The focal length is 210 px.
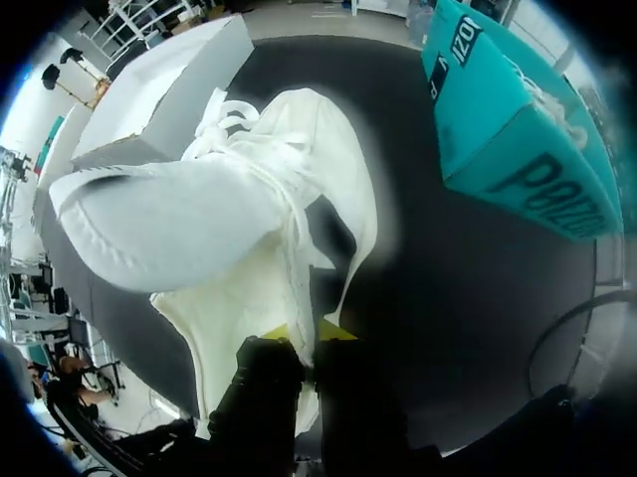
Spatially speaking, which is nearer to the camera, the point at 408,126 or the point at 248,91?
the point at 408,126

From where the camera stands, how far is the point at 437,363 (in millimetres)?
179

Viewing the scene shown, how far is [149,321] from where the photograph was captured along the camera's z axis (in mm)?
226

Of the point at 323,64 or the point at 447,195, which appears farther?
the point at 323,64

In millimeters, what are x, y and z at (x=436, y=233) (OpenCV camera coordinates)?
(135, -7, 200)

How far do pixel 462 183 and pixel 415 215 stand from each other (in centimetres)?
6.8

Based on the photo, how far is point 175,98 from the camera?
17.1 centimetres

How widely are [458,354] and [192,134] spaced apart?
44.1cm

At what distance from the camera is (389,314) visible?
0.195 meters

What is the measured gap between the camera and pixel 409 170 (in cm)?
21.2

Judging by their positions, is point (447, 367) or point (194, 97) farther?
point (194, 97)

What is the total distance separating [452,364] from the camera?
176 mm

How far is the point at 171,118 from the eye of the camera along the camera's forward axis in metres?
0.180

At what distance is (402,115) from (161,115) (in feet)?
0.973

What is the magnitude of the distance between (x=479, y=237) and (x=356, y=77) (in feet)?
0.904

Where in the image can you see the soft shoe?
(250, 229)

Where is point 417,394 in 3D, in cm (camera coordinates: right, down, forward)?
(12.5, 18.4, 17.6)

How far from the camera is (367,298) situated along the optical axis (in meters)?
0.200

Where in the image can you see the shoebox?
(517,139)
